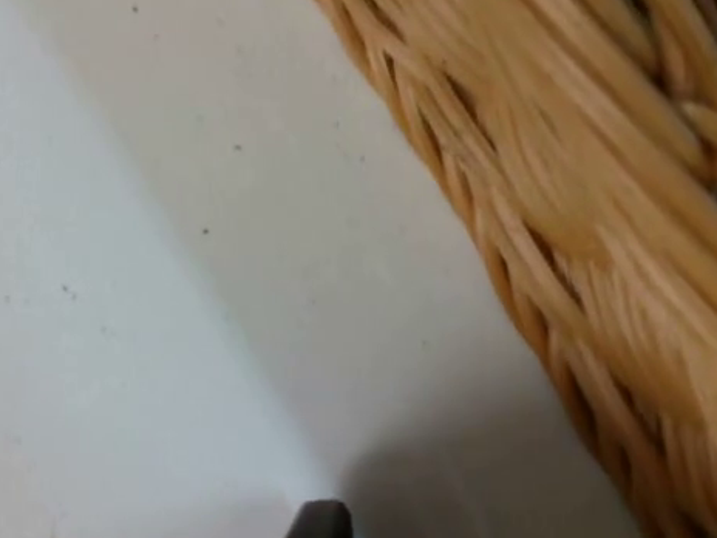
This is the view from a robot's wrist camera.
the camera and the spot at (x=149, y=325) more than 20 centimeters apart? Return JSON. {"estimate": false}
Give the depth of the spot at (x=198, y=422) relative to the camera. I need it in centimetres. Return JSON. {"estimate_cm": 13.0}
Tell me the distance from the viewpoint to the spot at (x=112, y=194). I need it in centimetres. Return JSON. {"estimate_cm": 13.3}
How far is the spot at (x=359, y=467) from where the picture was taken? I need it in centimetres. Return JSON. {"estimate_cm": 13.5}
